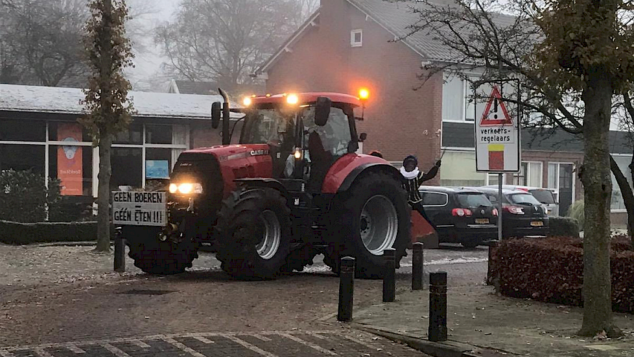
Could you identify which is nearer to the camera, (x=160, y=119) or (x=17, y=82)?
(x=160, y=119)

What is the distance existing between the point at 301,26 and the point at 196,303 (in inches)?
1158

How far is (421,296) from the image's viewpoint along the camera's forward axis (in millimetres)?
13000

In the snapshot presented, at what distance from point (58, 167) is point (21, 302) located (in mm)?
17677

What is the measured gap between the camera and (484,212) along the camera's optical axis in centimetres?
2358

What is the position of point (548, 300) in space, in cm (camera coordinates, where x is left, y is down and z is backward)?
(-301, 159, -1242)

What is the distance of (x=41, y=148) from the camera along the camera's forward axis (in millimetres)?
28844

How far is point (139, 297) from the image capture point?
41.4 feet

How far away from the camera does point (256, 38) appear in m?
63.7

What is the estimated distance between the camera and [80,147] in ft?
96.9

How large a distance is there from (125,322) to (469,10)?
6940 millimetres

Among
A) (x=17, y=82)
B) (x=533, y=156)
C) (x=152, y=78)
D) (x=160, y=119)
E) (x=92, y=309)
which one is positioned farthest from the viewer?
(x=152, y=78)

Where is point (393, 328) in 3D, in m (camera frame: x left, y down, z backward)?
(-0.84, 1.64, -10.44)

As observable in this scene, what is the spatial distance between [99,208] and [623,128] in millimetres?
10565

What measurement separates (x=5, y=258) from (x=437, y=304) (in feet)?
38.4

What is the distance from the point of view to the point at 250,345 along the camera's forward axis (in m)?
9.36

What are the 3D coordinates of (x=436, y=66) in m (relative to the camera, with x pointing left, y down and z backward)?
(-1.97, -1.85, -15.73)

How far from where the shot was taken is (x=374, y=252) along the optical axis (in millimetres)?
15977

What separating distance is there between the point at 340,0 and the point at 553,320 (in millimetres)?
28123

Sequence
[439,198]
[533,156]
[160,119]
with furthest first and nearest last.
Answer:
[533,156]
[160,119]
[439,198]

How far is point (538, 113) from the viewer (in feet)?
52.0

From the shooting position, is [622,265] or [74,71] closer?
[622,265]

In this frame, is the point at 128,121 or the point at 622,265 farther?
the point at 128,121
